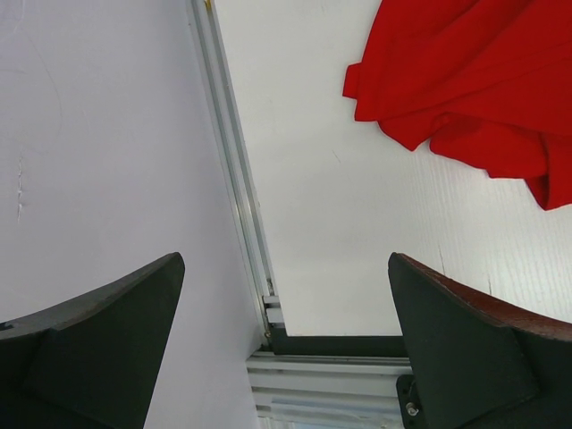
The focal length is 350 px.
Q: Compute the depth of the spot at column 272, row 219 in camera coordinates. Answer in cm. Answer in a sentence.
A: The spot at column 272, row 219 sits about 45.5 cm away.
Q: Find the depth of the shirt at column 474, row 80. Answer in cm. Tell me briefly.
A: 29.9 cm.
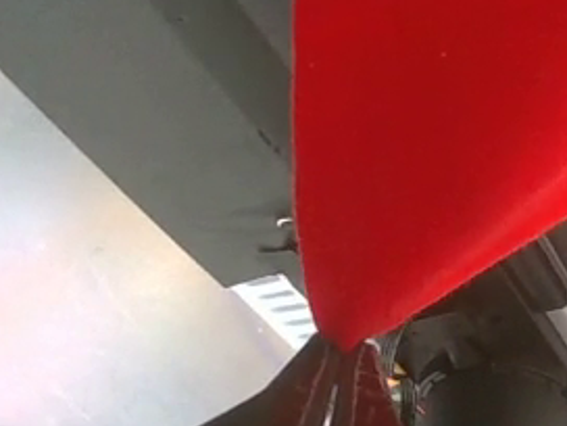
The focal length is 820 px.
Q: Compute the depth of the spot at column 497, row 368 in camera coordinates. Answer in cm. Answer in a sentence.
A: The spot at column 497, row 368 sits about 37.7 cm away.
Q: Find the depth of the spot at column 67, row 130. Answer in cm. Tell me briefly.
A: 29.0 cm.
